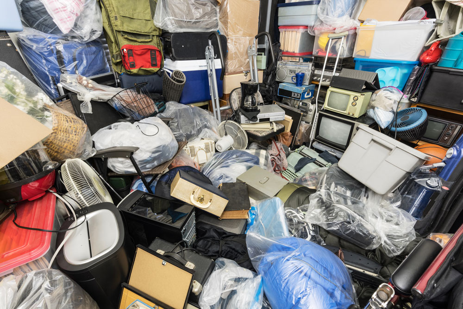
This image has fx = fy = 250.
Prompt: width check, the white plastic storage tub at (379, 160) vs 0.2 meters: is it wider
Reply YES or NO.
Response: YES

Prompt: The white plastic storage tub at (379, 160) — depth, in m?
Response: 1.5

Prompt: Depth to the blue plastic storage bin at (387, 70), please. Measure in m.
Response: 2.0

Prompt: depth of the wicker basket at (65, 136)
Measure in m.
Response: 1.3

